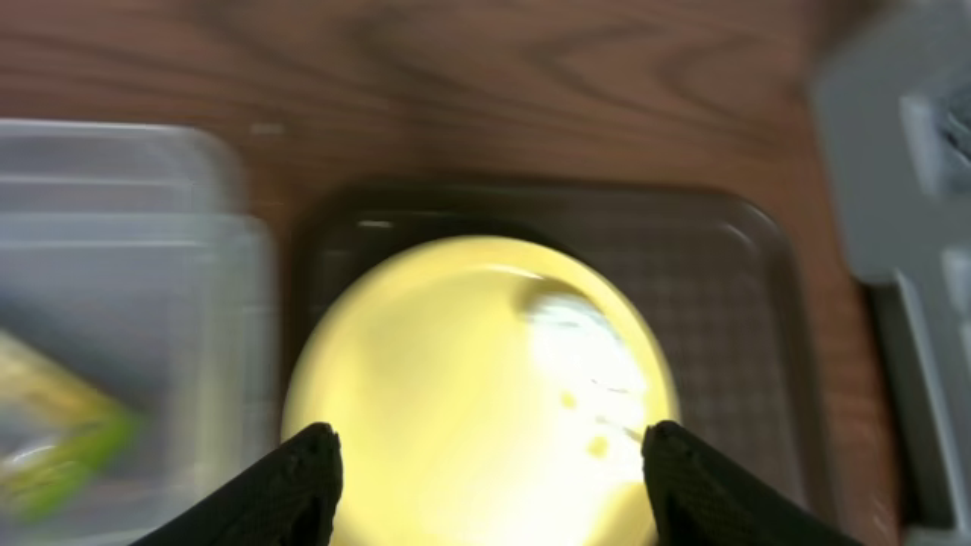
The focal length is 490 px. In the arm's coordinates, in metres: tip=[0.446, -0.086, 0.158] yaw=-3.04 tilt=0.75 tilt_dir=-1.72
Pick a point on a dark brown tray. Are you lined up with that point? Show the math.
Dark brown tray: at (686, 247)
Going straight down, the gripper lands at: (412, 422)
Offset right in the image ~ 0.162 m
Offset up in the image ~ 0.105 m
Image right, in the arm's axes = (cos(yaw), sin(yaw)) = (cos(-3.04), sin(-3.04)) = (-0.995, -0.101)
Image up, in the arm's axes = (-sin(yaw), cos(yaw)) = (0.101, -0.995)
Move = offset right * image right + offset up * image up = 0.162 * (-0.995, -0.101) + 0.105 * (0.101, -0.995) = (-0.151, -0.121) m
New position = tip + move = (0.446, -0.086) + (-0.151, -0.121) = (0.295, -0.207) m
Length of the move = sqrt((-0.151)**2 + (-0.121)**2) = 0.193 m
Lined up (within 0.02 m)? 0.193 >= 0.02, so no
